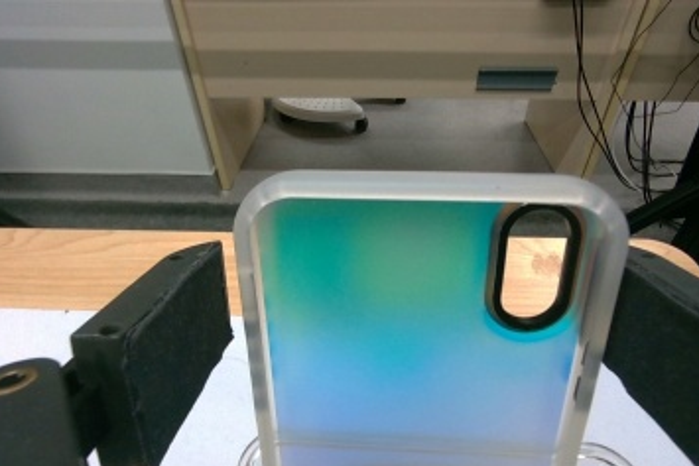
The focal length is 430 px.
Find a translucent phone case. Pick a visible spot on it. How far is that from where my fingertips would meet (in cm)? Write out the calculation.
Where the fingertips would meet: pixel (400, 260), depth ≈ 11.2 cm
Translucent phone case: pixel (414, 325), depth ≈ 9.0 cm
Ahead = object depth − fingertip depth = 9.0 − 11.2 = -2.2 cm
Right of the fingertips ≈ 0.1 cm
Down from the fingertips ≈ 1.2 cm
Distance = √(ahead² + right² + down²) = √((-2.2)² + 0.1² + 1.2²) = 2.5 cm
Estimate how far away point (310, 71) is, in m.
1.207
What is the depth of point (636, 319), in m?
0.078
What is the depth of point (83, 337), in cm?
6.2
